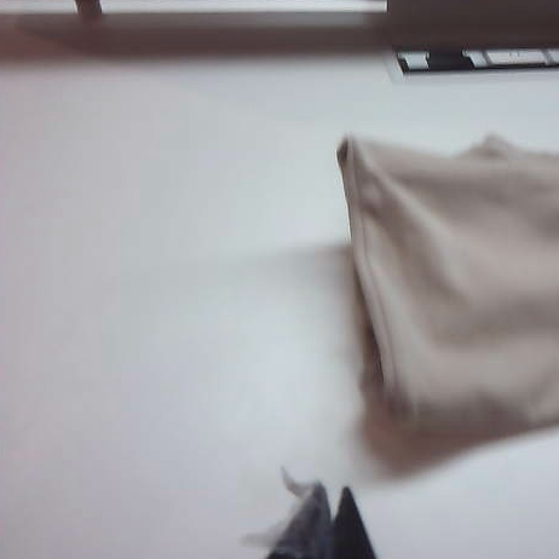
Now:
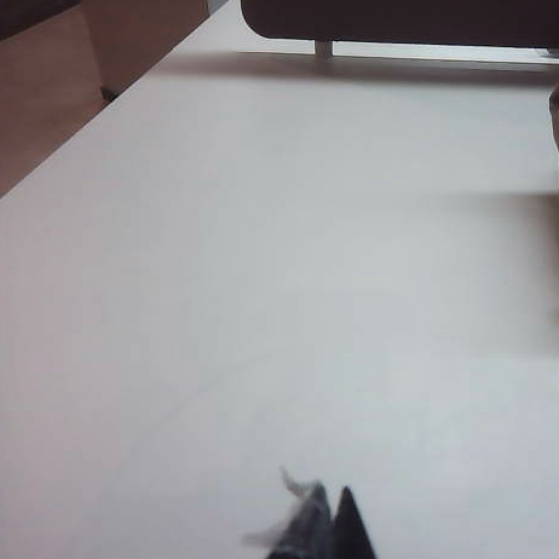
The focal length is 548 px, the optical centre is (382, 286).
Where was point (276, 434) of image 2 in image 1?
out of view
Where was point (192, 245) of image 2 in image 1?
out of view
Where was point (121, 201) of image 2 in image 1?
out of view
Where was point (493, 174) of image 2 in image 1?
[293, 219]
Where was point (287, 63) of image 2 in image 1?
[43, 31]
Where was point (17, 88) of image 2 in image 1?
out of view
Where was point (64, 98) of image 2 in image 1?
out of view
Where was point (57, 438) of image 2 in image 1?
out of view
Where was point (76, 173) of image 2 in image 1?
out of view
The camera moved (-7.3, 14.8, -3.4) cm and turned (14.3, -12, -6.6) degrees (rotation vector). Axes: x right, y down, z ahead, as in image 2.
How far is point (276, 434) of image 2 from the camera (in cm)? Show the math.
In image 1: out of view, so can't triangulate
Depth ~ 25.2 cm
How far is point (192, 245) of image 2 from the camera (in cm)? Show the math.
In image 1: out of view, so can't triangulate
Depth ~ 37.5 cm
